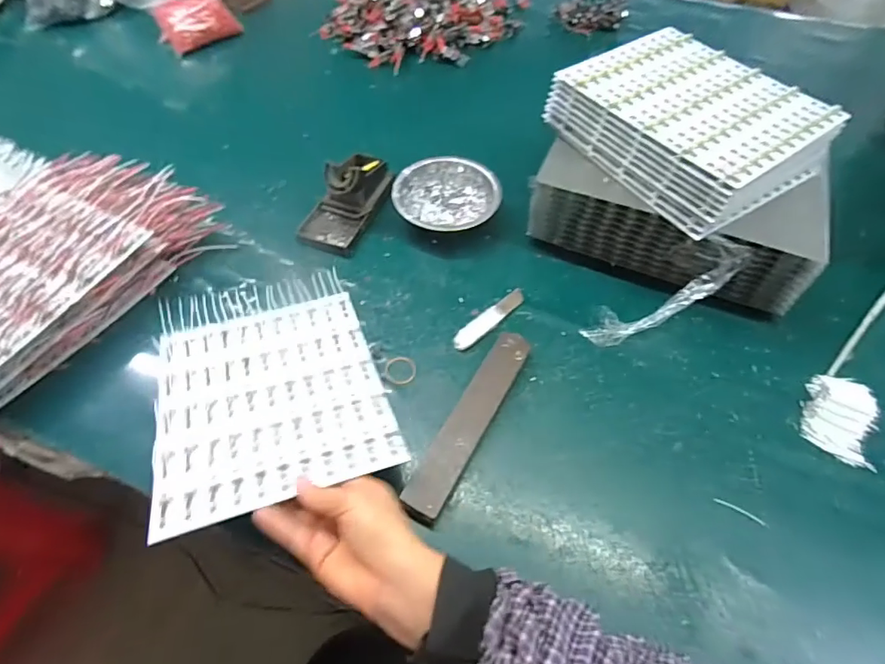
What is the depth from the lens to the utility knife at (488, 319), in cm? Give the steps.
Opposite edges: (454, 347), (522, 293)
Actual size parallel to the image plane ≈ 9.3 cm
Size in the image = √((522 − 454)² + (347 − 293)²) = 87 px
Focal length ≈ 520 px
Depth = focal length × actual size / size in the image = 520 × 9.3 / 87 = 55.6 cm
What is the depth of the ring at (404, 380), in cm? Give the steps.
Opposite edges: (383, 371), (416, 371)
Actual size parallel to the image plane ≈ 3.3 cm
Size in the image = 416 − 383 = 33 px
Depth = focal length × actual size / size in the image = 520 × 3.3 / 33 = 52.0 cm
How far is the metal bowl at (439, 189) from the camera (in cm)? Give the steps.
Opposite edges: (390, 194), (502, 194)
Actual size parallel to the image plane ≈ 14.0 cm
Size in the image = 502 − 390 = 112 px
Depth = focal length × actual size / size in the image = 520 × 14.0 / 112 = 65.0 cm
